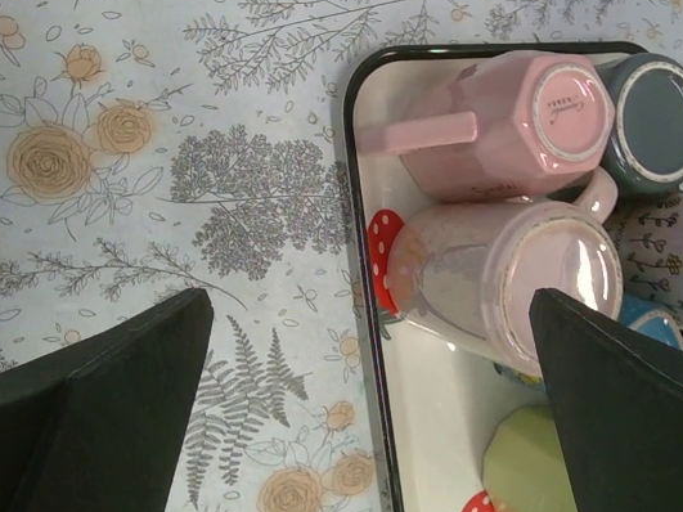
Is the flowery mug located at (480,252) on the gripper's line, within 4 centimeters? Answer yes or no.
No

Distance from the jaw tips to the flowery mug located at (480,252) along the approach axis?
7.7 centimeters

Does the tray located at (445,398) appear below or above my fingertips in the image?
Below

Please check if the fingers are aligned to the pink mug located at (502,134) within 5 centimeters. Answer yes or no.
No

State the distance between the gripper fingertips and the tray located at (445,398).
24.6 centimeters

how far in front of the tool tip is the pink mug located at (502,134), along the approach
12.4 centimeters

